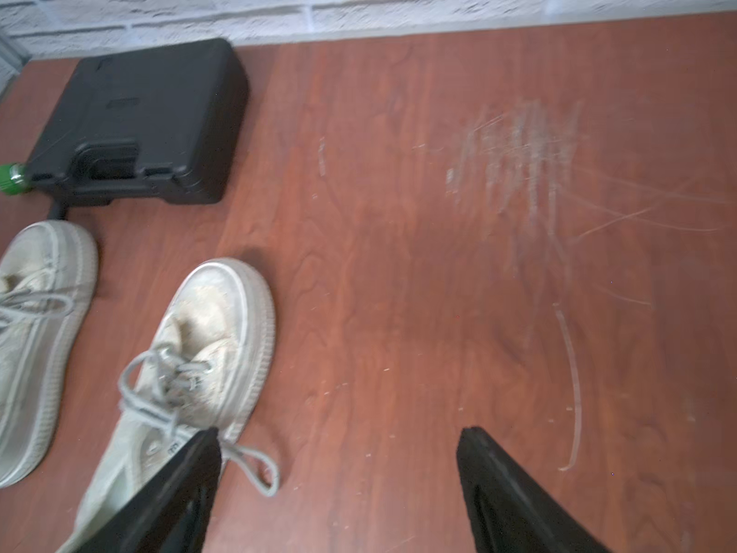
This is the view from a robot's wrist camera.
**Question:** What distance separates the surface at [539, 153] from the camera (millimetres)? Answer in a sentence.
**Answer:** I'd estimate 316 mm.

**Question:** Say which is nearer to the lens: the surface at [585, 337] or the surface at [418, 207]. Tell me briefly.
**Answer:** The surface at [585, 337], I think.

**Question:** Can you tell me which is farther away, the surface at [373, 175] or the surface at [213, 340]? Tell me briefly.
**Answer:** The surface at [373, 175], I'd say.

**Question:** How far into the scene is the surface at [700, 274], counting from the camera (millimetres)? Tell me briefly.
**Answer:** Approximately 270 mm.

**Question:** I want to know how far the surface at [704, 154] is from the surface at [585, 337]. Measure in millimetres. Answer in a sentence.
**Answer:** I get 194 mm.

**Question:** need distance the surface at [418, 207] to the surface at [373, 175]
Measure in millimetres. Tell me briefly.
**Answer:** About 59 mm, straight-line.

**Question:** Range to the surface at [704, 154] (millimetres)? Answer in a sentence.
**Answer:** That's 300 mm.

